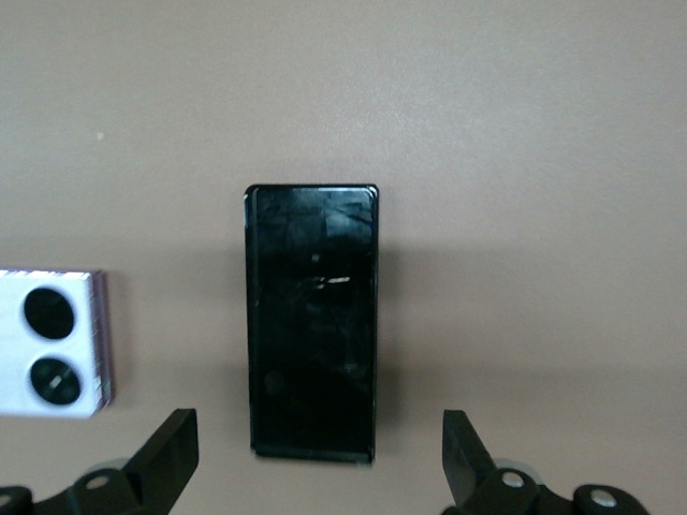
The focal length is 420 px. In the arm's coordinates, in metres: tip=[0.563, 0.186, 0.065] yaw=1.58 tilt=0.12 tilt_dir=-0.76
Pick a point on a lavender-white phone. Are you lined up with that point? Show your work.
Lavender-white phone: pixel (54, 340)
Going straight down, the gripper lands at: (336, 362)
Offset right in the picture: about -0.159 m
Offset up in the picture: about 0.008 m
Picture right, in the arm's axes = (cos(yaw), sin(yaw)) = (cos(1.58), sin(1.58)) = (-0.009, 1.000)
Picture up, in the arm's axes = (-sin(yaw), cos(yaw)) = (-1.000, -0.009)
Move = offset right * picture right + offset up * picture up = -0.159 * (-0.009, 1.000) + 0.008 * (-1.000, -0.009) = (-0.007, -0.159) m
Goal = tip + move = (0.563, 0.186) + (-0.007, -0.159) = (0.556, 0.027) m
Length of the move = sqrt((-0.007)^2 + (-0.159)^2) = 0.159 m
Lined up (within 0.02 m)? 0.159 >= 0.02, so no
